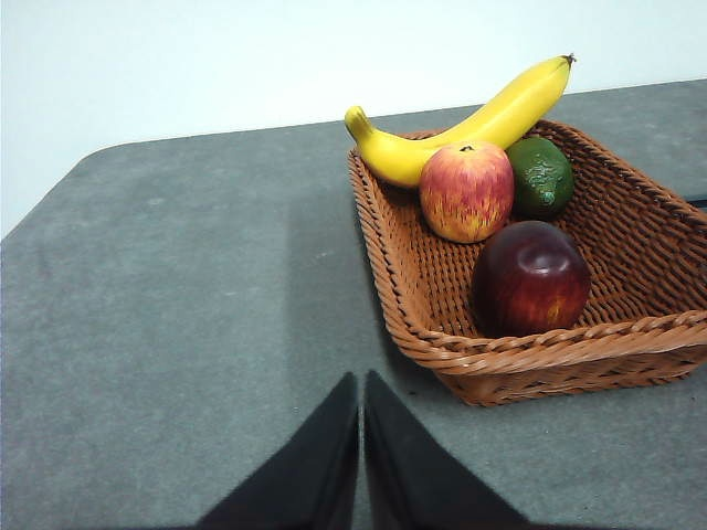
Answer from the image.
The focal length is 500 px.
### Camera distance of the point at (186, 109) in mm?
670 mm

### Looking at this photo, is the point at (75, 366) or the point at (405, 307) farther from where the picture was taken?
the point at (75, 366)

### Which sits closer to the camera, the point at (183, 66) or the point at (228, 334), in this frame?
the point at (228, 334)

### From the camera, how far is the point at (481, 506) in mm?
70 mm

